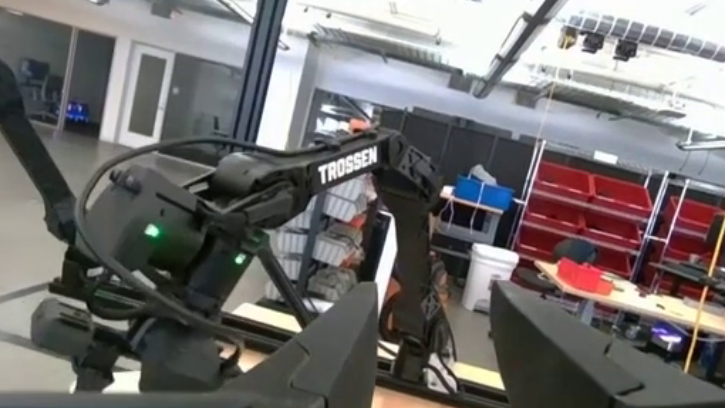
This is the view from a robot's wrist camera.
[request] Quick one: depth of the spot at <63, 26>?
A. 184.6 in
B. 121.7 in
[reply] A
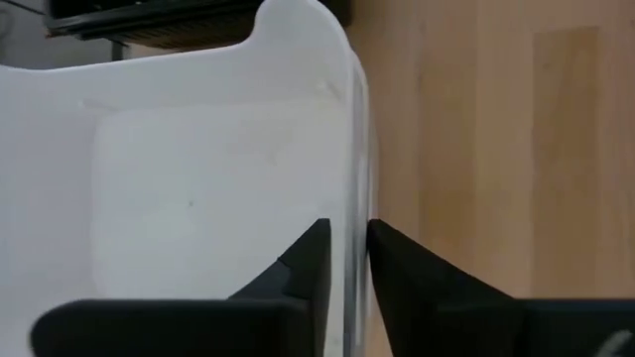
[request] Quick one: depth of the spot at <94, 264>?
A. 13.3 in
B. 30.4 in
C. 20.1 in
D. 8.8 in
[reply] D
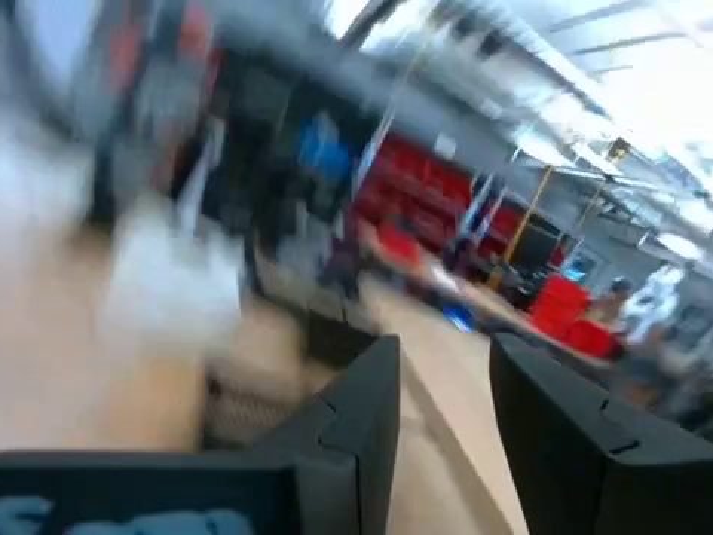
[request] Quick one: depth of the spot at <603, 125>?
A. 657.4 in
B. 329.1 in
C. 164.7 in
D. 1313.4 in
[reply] C
